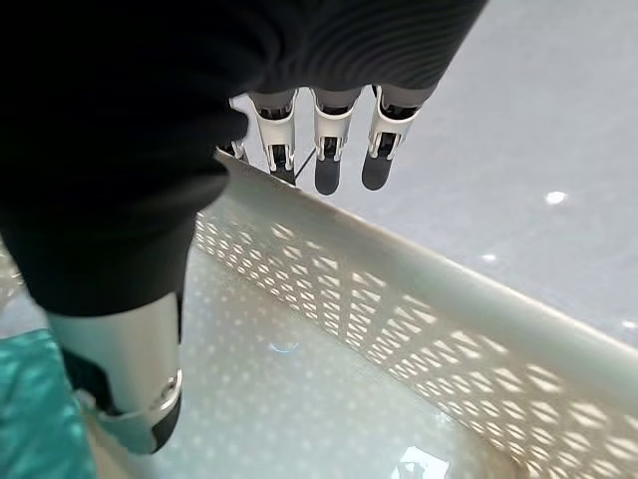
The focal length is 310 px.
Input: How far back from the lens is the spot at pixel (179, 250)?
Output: 0.063 meters
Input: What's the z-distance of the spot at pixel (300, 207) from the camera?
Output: 0.108 meters
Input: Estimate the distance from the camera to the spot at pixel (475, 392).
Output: 0.136 meters
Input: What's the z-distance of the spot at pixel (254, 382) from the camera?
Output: 0.241 meters
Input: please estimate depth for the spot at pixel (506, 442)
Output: 0.176 meters
